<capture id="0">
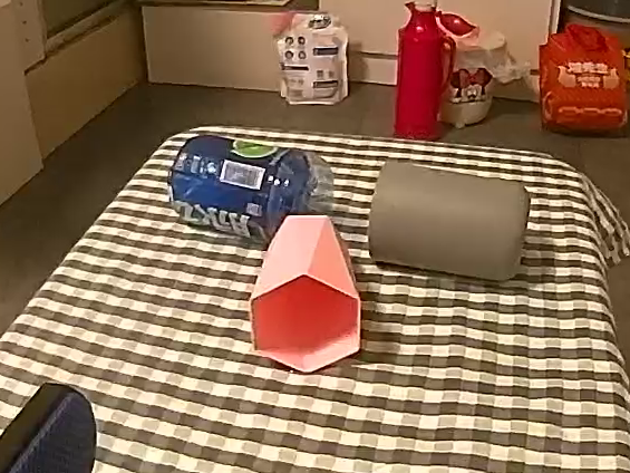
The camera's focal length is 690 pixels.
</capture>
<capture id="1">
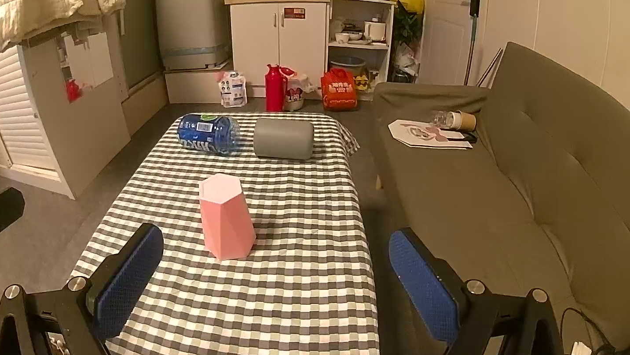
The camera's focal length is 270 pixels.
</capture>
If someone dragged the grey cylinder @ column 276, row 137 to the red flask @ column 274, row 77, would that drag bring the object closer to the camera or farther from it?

farther

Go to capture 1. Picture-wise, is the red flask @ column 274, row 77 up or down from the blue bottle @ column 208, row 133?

up

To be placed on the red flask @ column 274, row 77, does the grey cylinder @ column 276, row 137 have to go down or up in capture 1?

up

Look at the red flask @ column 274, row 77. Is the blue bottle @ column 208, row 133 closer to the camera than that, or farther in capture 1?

closer

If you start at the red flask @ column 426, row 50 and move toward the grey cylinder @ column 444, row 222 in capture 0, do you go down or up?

down

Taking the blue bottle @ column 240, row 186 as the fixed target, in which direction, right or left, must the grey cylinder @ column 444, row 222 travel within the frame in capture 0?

left

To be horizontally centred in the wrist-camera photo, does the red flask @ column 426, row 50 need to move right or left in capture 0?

left

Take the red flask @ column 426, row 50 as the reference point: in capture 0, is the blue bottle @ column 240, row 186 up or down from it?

down

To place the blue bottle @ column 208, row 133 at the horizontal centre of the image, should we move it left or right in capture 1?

right

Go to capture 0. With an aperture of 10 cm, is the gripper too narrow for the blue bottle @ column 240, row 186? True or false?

false

